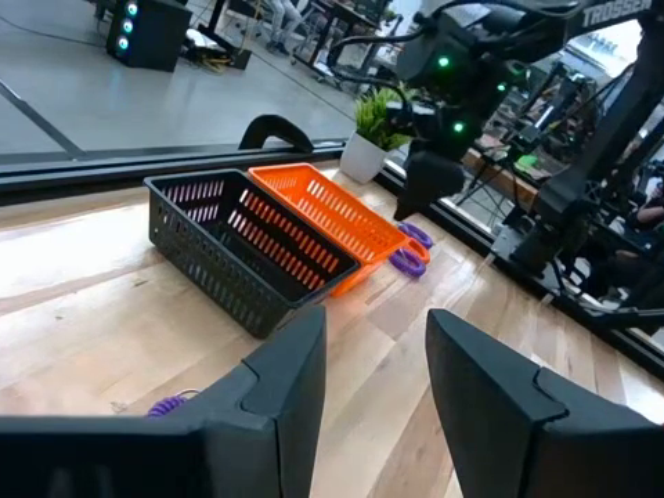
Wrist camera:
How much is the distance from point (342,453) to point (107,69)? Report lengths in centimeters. 320.0
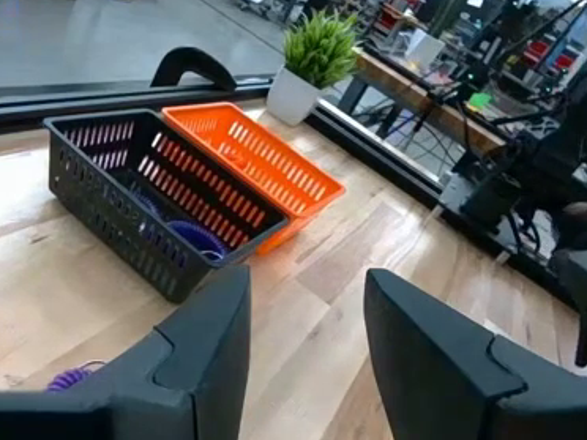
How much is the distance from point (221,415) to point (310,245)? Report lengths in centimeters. 41.7
